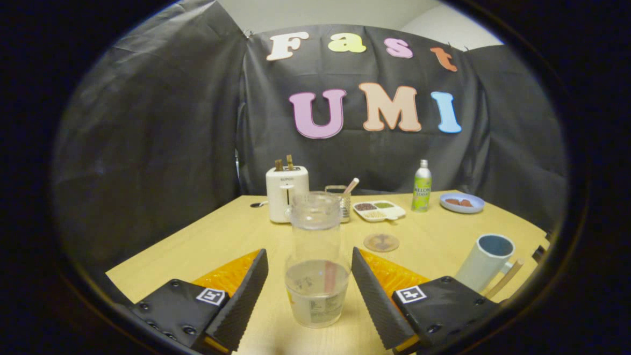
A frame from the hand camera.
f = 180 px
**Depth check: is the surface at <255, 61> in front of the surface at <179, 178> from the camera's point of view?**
No.

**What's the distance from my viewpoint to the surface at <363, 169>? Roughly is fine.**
36 inches.

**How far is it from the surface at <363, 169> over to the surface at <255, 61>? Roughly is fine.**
41 inches.

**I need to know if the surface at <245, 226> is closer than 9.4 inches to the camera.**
No.

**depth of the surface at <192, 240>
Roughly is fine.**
15 inches.

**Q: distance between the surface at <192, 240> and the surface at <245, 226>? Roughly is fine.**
7 inches.

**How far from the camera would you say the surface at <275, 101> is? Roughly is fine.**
36 inches.

